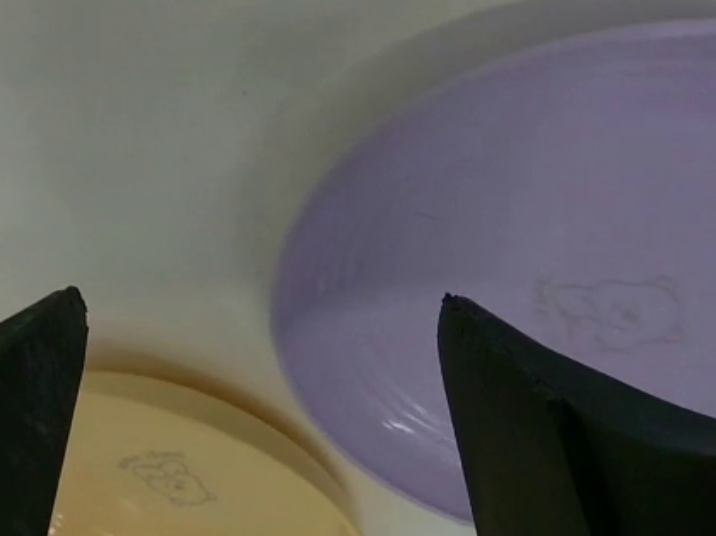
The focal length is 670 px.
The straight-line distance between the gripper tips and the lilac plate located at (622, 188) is 9 cm.
